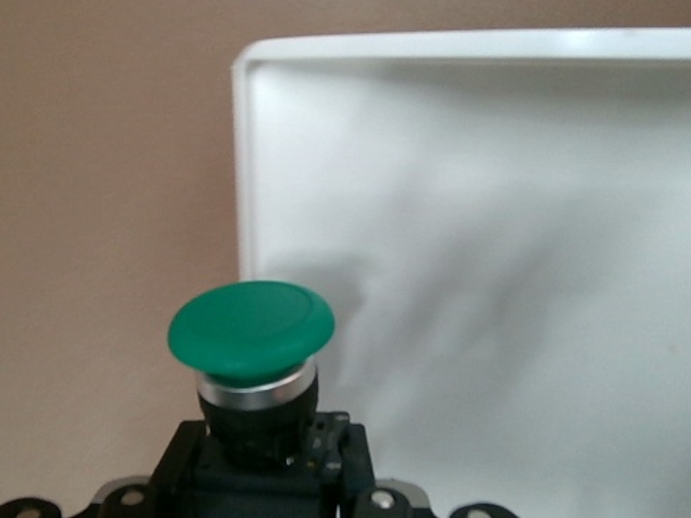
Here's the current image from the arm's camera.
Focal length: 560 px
Tell me the distance from the viewpoint to the spot at pixel (313, 16). Use a full sentence.
Answer: The spot at pixel (313, 16) has a depth from the camera of 22.1 centimetres.
ok so the spot at pixel (39, 430) and the spot at pixel (409, 432), which one is further away from the camera in this shot
Use a full sentence.
Answer: Between the spot at pixel (39, 430) and the spot at pixel (409, 432), the one lying at greater depth is the spot at pixel (39, 430).
Looking at this photo, what's the depth of the spot at pixel (552, 235)? Use a full sentence.
Answer: The depth of the spot at pixel (552, 235) is 16.8 centimetres.
Between the spot at pixel (278, 266) and the spot at pixel (215, 360), which is at greater depth? Use a full sentence.
Answer: Of the spot at pixel (278, 266) and the spot at pixel (215, 360), the more distant from the viewpoint is the spot at pixel (278, 266).
